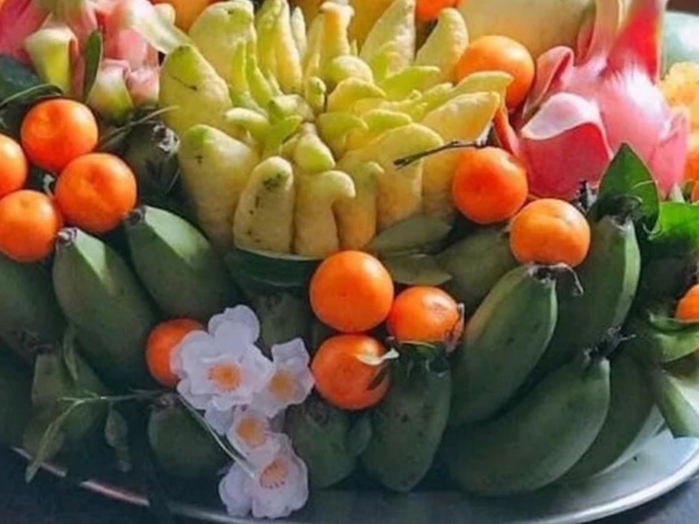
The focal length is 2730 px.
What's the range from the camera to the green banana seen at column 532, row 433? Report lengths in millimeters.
Roughly 1356 millimeters.
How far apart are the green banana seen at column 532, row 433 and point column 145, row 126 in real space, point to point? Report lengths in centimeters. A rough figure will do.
Roughly 25 centimeters.
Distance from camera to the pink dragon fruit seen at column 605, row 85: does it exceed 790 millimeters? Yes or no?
Yes.
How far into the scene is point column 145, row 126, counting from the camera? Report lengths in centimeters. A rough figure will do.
Roughly 140 centimeters.
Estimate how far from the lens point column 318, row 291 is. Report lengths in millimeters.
Roughly 1343 millimeters.
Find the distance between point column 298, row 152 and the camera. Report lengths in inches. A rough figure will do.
Roughly 54 inches.
